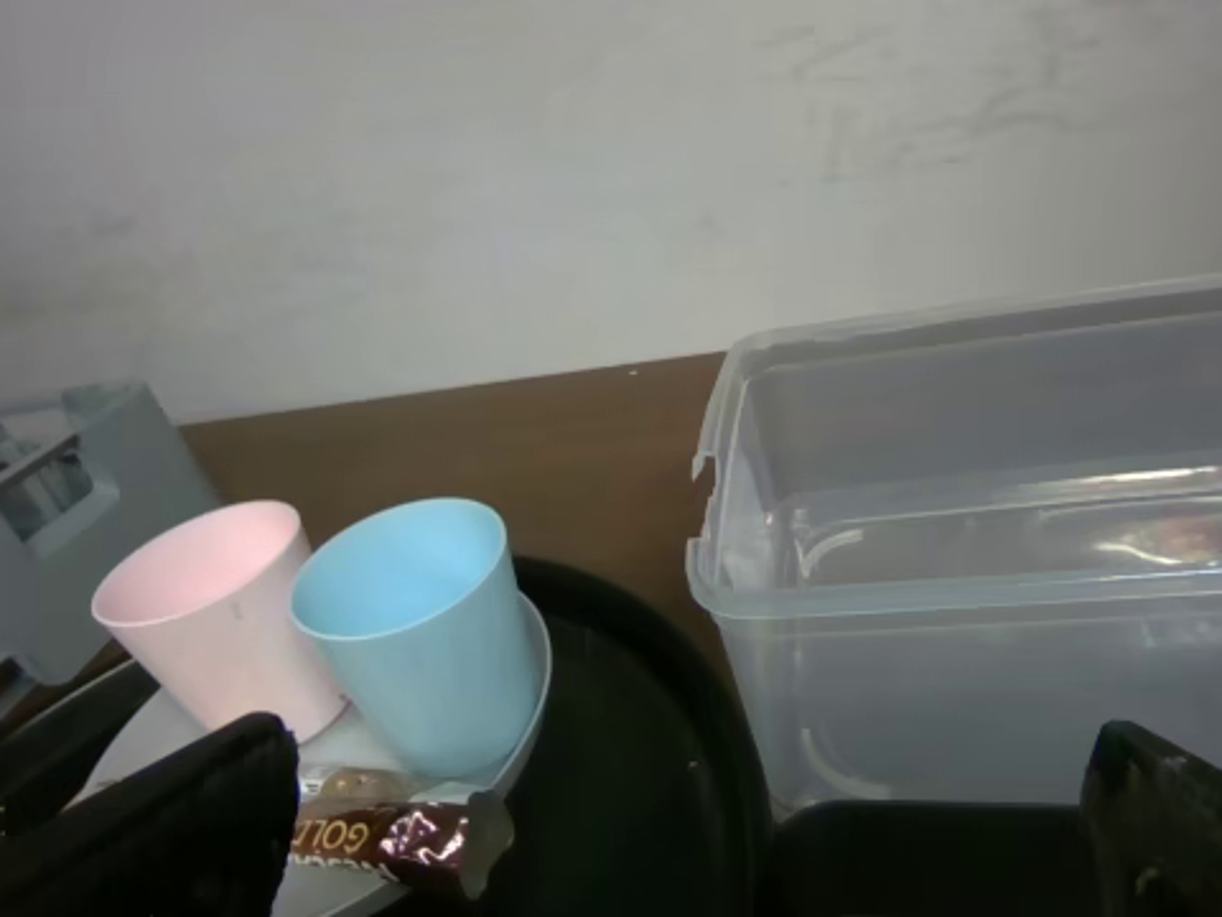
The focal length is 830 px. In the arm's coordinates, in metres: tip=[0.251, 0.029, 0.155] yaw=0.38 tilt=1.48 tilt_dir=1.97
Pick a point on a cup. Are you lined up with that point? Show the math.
Cup: at (464, 714)
Spot straight below the gripper: below the image
Offset right in the image ≈ -0.099 m
Offset up in the image ≈ 0.131 m
Image right, in the arm's axes = (cos(yaw), sin(yaw)) = (cos(0.38), sin(0.38)) = (0.929, 0.371)
Image up, in the arm's axes = (-sin(yaw), cos(yaw)) = (-0.371, 0.929)
Move = offset right × image right + offset up × image up = -0.099 × (0.929, 0.371) + 0.131 × (-0.371, 0.929) = (-0.141, 0.085) m
New position = tip + move = (0.251, 0.029) + (-0.141, 0.085) = (0.110, 0.114) m
Length of the move = √((-0.141)² + 0.085²) = 0.165 m
Lined up (within 0.02 m)? 0.165 ≥ 0.02, so no
